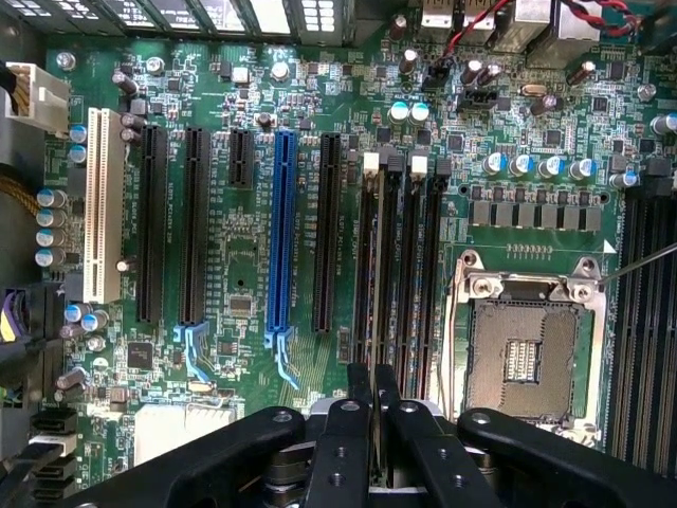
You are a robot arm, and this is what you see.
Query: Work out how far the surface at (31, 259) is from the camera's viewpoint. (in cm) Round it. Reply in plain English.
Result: It's about 19 cm away.
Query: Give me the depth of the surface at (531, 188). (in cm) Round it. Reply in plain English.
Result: It's 19 cm away.
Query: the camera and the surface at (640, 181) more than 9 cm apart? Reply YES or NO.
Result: YES
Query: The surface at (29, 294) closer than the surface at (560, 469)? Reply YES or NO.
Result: NO
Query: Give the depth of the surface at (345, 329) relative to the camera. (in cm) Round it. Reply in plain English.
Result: It's about 20 cm away.
